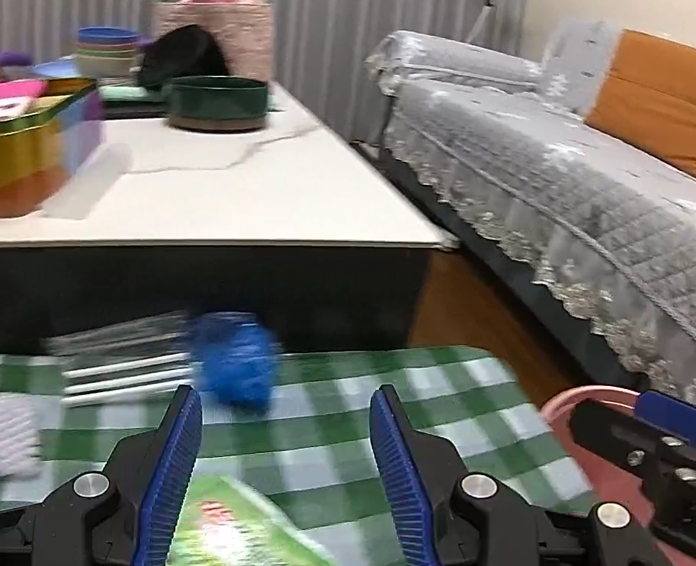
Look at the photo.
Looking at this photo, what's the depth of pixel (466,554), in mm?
67 mm.
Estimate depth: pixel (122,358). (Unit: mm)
299 mm.
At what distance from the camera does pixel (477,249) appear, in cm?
120.0 cm.
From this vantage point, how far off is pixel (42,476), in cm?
21.8 cm.
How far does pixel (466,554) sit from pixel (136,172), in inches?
16.0 in.
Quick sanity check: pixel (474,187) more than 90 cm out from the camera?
Yes.
